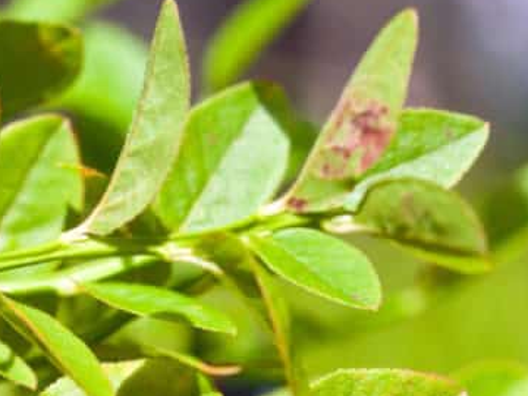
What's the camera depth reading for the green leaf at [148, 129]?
13.4 centimeters

